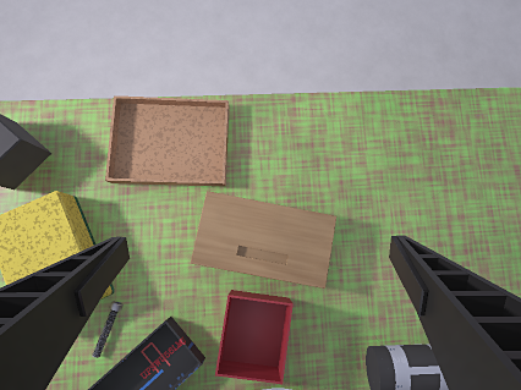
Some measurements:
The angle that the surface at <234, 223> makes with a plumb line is 90°.
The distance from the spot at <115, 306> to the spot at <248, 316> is 136 mm.
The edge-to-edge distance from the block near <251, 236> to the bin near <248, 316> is 18 mm.
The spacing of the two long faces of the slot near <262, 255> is 10 mm.
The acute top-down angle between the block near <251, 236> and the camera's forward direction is 81°.
